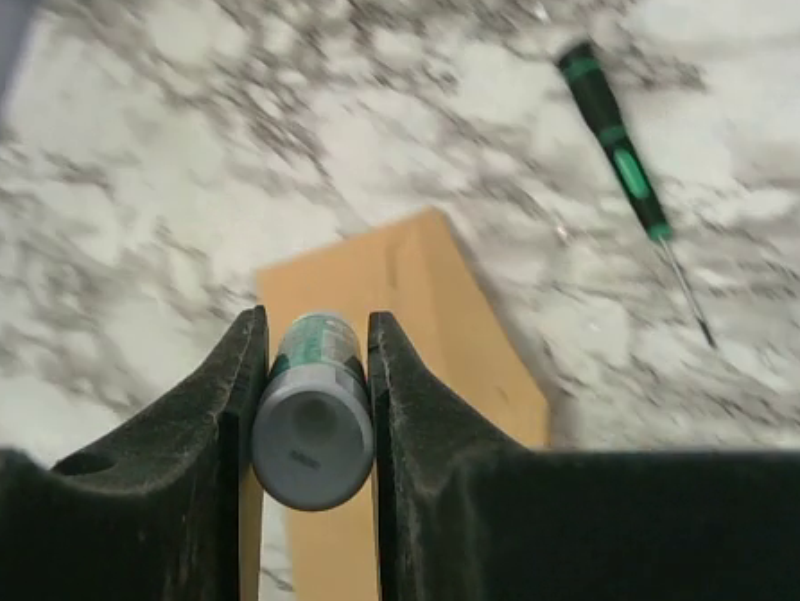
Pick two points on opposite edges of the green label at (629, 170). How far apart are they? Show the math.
Physical size ≈ 2.4 cm
Opposite edges: (620, 149), (642, 198)
Size in pixels = sqrt((642 - 620)^2 + (198 - 149)^2) = 54 px
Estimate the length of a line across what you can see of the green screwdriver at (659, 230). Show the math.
Physical size ≈ 14.6 cm
Opposite edges: (571, 49), (715, 346)
Size in pixels = sqrt((715 - 571)^2 + (346 - 49)^2) = 330 px
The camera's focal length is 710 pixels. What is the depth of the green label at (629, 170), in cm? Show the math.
Distance = focal length * physical size / size in pixels = 710 * 2.4 / 54 = 31.6 cm
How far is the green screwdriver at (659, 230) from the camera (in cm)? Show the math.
Distance = focal length * physical size / size in pixels = 710 * 14.6 / 330 = 31.4 cm
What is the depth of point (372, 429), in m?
0.111
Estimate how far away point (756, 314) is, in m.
0.282
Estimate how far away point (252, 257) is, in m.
0.433
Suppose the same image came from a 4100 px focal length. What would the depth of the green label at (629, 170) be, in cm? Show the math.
Distance = focal length * physical size / size in pixels = 4100 * 2.4 / 54 = 182.2 cm
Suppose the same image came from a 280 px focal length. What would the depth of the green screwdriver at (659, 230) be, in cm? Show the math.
Distance = focal length * physical size / size in pixels = 280 * 14.6 / 330 = 12.4 cm
